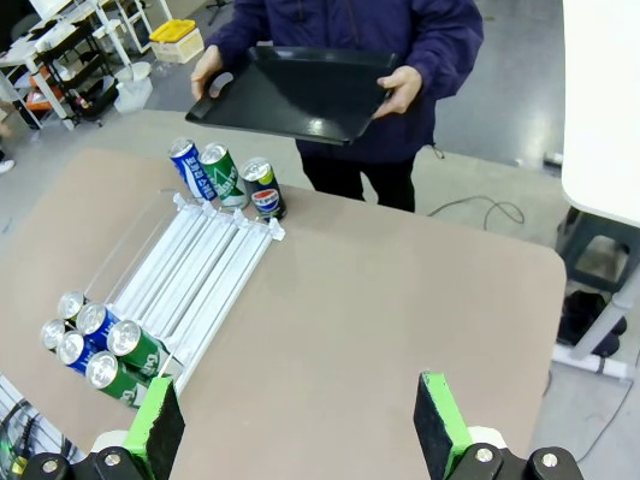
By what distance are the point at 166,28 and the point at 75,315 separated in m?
3.084

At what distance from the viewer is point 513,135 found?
6.557ft

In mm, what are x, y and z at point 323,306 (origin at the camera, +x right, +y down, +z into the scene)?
(5, 100, 657)

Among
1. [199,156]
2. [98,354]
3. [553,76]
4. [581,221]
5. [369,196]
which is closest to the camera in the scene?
[98,354]

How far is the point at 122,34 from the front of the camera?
327.0 cm

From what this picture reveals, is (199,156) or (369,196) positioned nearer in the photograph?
(199,156)

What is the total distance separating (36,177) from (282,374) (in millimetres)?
2790

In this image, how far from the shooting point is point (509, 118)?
2068 mm

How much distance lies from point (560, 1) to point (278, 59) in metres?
3.157

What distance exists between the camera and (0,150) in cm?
271.3

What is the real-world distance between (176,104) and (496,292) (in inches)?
100.27

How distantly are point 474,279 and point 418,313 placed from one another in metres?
0.102

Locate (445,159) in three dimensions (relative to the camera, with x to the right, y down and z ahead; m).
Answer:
(0.592, -0.379, 1.981)

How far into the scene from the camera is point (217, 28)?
10.354 feet

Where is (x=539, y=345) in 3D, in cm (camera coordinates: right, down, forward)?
(30.9, 14.7, 55.0)

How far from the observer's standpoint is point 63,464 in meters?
0.081

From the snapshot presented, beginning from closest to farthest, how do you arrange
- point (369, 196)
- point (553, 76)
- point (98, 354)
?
point (98, 354), point (369, 196), point (553, 76)

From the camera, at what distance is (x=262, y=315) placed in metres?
0.666

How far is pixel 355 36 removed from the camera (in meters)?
0.753

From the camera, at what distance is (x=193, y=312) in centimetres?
68.8

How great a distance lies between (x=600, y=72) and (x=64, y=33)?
2888mm

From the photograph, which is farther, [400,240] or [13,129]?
[13,129]

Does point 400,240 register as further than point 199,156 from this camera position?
No
